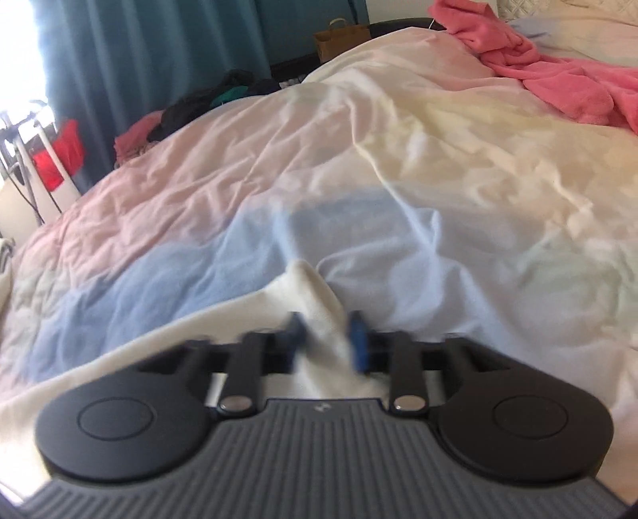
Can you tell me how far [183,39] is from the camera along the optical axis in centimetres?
104.8

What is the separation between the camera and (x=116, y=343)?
181 mm

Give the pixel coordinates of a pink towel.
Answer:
(558, 80)

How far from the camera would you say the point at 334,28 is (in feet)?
3.556

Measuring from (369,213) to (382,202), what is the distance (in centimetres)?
1.6

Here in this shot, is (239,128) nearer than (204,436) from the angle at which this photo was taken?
No

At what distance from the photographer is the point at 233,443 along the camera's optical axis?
4.4 centimetres

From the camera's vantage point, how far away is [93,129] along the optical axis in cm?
99.9

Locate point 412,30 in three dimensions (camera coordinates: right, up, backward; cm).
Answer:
(17.3, 43.5, -45.4)

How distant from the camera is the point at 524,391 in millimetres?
52

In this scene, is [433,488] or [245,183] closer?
[433,488]

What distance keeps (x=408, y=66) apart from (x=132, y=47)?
1.352 metres

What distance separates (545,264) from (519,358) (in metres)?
0.077

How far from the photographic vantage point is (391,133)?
0.308 metres

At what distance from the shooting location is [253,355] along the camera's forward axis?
3.06 inches

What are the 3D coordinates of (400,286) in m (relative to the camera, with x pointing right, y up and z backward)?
(0.046, -0.022, -0.175)

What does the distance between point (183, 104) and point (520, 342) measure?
1317 mm

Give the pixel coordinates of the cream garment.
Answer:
(315,292)

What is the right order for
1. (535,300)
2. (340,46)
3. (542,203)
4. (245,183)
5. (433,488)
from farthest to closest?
(340,46) > (245,183) > (542,203) > (535,300) > (433,488)
